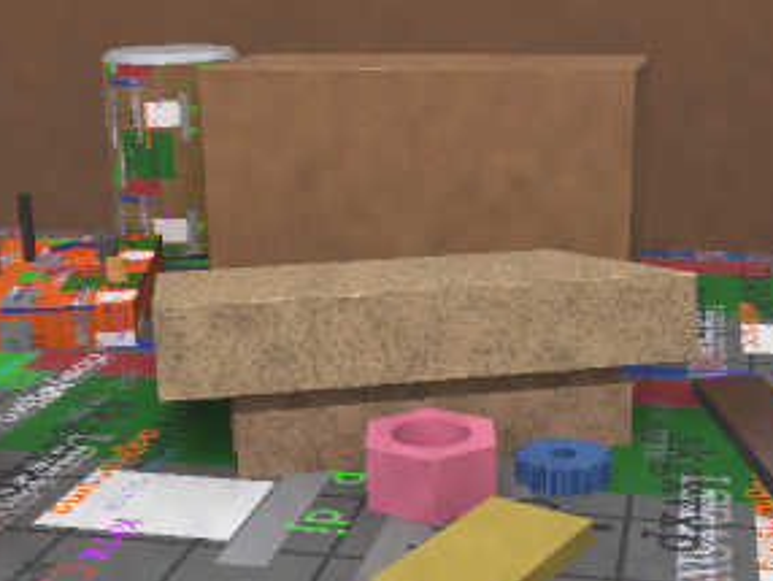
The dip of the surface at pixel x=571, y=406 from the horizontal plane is 90 degrees.
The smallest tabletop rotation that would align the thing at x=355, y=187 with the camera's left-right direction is 16 degrees.
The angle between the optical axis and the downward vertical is 76 degrees.
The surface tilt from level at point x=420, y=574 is 0 degrees.
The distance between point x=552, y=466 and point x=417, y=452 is 5 centimetres.
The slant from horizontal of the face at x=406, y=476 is 90 degrees.
